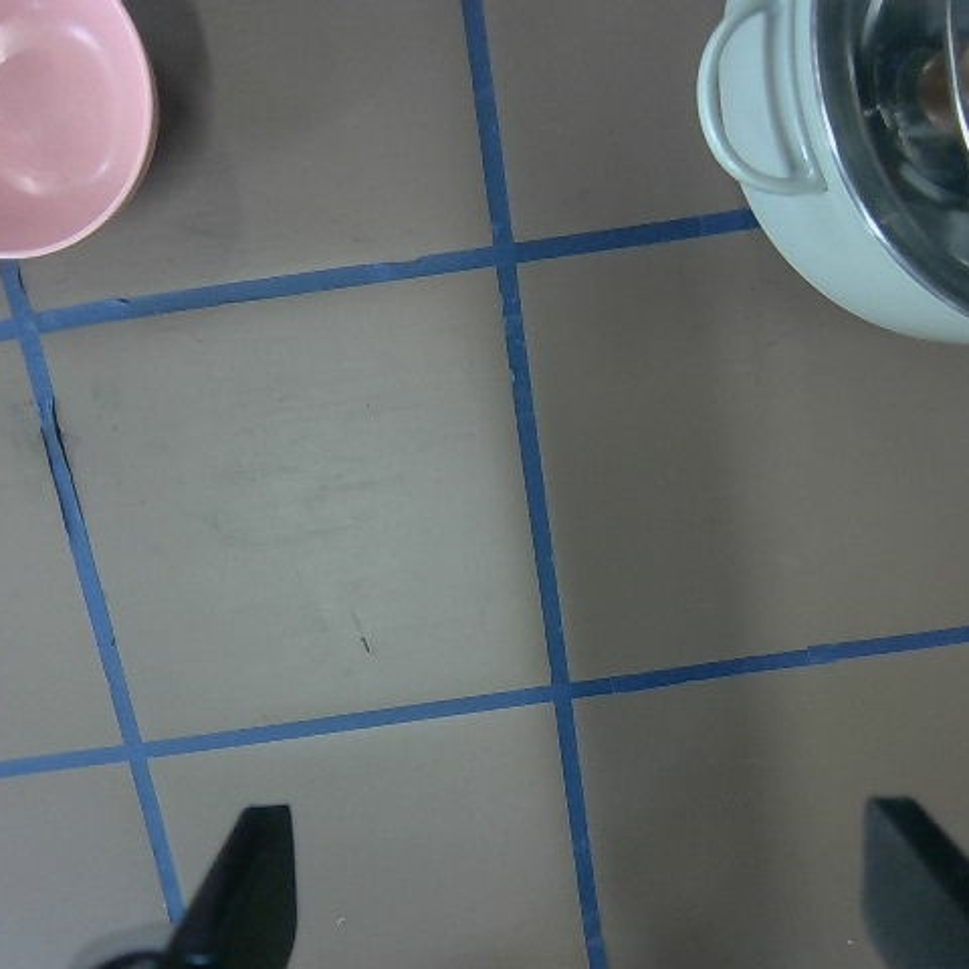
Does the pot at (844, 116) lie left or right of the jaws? right
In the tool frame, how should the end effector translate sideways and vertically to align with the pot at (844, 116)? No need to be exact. right by 11 centimetres / up by 17 centimetres
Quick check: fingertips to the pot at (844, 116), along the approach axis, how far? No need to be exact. 18 centimetres
